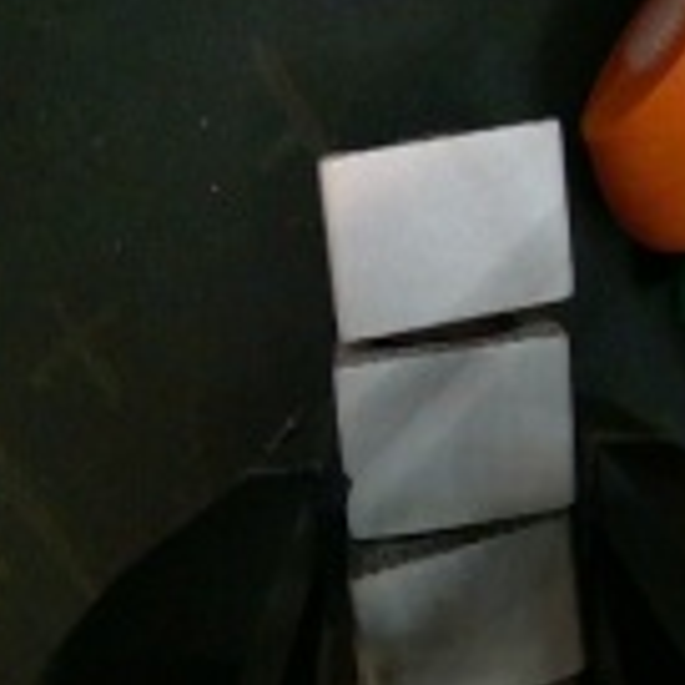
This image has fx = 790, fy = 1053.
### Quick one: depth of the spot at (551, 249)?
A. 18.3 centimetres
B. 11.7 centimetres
B. 11.7 centimetres

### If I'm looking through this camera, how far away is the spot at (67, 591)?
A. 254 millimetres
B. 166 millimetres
B. 166 millimetres

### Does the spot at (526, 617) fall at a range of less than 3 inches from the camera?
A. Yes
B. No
B. No

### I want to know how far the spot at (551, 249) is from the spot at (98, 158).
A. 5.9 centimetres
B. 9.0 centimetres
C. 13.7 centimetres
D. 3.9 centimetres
B. 9.0 centimetres

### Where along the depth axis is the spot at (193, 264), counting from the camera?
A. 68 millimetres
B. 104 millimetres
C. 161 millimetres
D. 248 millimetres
C. 161 millimetres

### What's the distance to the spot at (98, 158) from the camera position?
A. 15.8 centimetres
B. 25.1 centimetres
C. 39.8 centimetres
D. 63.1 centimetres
A. 15.8 centimetres

